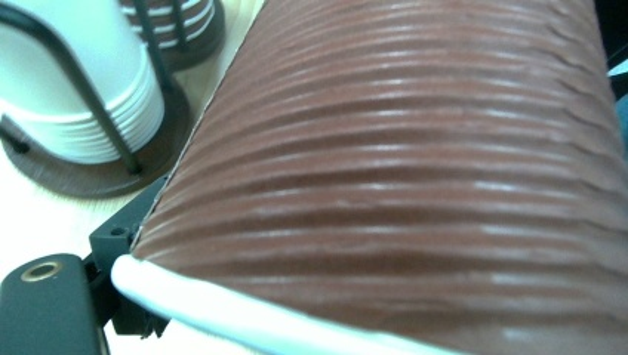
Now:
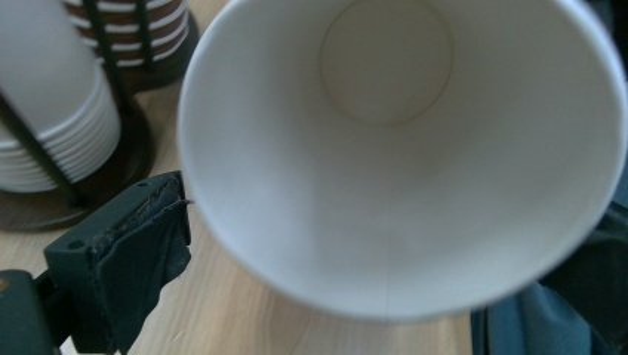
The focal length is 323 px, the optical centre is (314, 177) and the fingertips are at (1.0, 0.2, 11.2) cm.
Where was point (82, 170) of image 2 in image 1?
[138, 141]
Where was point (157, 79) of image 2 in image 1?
[190, 57]
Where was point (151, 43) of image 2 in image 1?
[184, 23]
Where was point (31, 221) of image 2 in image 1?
[100, 187]
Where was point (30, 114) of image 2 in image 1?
[98, 86]
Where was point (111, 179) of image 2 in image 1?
[161, 150]
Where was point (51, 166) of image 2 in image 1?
[115, 136]
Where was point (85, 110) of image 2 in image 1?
[136, 85]
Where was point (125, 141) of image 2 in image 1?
[168, 115]
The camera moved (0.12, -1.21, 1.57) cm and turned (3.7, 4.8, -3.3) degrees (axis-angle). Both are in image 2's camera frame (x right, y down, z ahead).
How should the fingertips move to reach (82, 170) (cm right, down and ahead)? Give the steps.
Same point in image 1: (138, 141)
Lens distortion: small, but the shift is too small to rely on once the turn is undone
Depth ≈ 17.1 cm
Right of the camera = (x - centre x) * depth / focal length = (82 - 314) * 17.1 / 323 = -12.3 cm
Down from the camera = (y - centre y) * depth / focal length = (170 - 177) * 17.1 / 323 = -0.4 cm
Offset = (right, down, depth) - fingertips = (-12.3, -0.4, 17.1) - (1.0, 0.2, 11.2) = (-13.3, -0.6, 5.9) cm
If I closed now, would that point be between the fingertips? no
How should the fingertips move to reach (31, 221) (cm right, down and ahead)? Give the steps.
Same point in image 1: (100, 187)
Lens distortion: small
Without the rotation = (100, 187) rotated by (-3.7, -4.8, 3.3) degrees = (57, 195)
Parallax in x = 57 - 31 = 26 px
Pixels from centre = 57 - 314 = -257 px
Depth = (focal length * move right - pixels from centre * move ahead) / parallax = (323 * 0.12 - (-257) * 1.57) / 26 = (38.76 - (-403.49)) / 26 = 442.25 / 26 = 17.0 cm
Right of the camera = (x - centre x) * depth / focal length = (31 - 314) * 17.0 / 323 = -14.9 cm
Down from the camera = (y - centre y) * depth / focal length = (221 - 177) * 17.0 / 323 = 2.3 cm
Offset = (right, down, depth) - fingertips = (-14.9, 2.3, 17.0) - (1.0, 0.2, 11.2) = (-15.9, 2.1, 5.8) cm
If I closed now, would that point be between the fingertips? no
